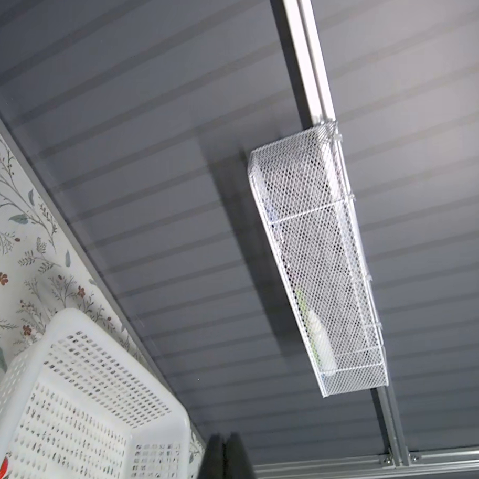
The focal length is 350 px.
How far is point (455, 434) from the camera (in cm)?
76.5
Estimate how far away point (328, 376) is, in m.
0.58
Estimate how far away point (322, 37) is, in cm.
44.4
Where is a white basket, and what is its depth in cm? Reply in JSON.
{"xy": [298, 179], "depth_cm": 42.4}
